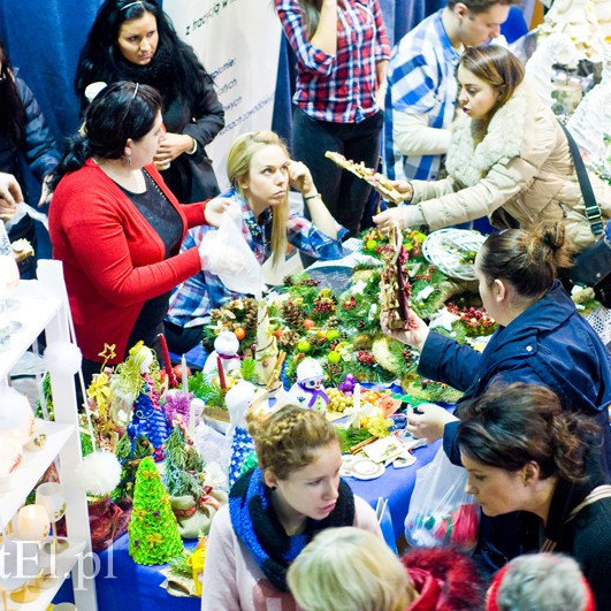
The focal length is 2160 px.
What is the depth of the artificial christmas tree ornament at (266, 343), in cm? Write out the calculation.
Opposite edges: (265, 299), (260, 385)
Real size ≈ 29.7 cm
Apparent size = √((265 − 260)² + (385 − 299)²) = 86 px
Distance = focal length × real size ÷ apparent size = 2160 × 29.7 ÷ 86 = 746.0 cm
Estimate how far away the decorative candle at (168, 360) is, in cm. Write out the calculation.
Opposite edges: (159, 334), (174, 386)
Real size ≈ 17.7 cm
Apparent size = √((174 − 159)² + (386 − 334)²) = 54 px
Distance = focal length × real size ÷ apparent size = 2160 × 17.7 ÷ 54 = 708.0 cm
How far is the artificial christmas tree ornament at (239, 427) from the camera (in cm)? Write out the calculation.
Opposite edges: (237, 382), (237, 478)
Real size ≈ 27.8 cm
Apparent size = 478 − 382 = 96 px
Distance = focal length × real size ÷ apparent size = 2160 × 27.8 ÷ 96 = 625.5 cm
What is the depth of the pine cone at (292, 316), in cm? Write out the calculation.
Opposite edges: (292, 300), (292, 329)
Real size ≈ 10.6 cm
Apparent size = 329 − 300 = 29 px
Distance = focal length × real size ÷ apparent size = 2160 × 10.6 ÷ 29 = 789.5 cm
